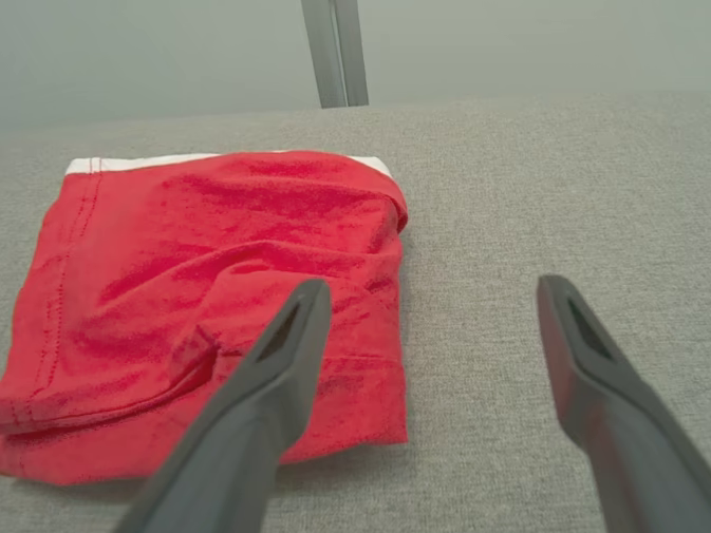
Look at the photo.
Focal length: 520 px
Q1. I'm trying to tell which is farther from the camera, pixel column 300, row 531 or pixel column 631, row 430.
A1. pixel column 300, row 531

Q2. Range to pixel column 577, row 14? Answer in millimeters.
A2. 680 millimeters

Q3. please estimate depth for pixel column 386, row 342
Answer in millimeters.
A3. 191 millimeters

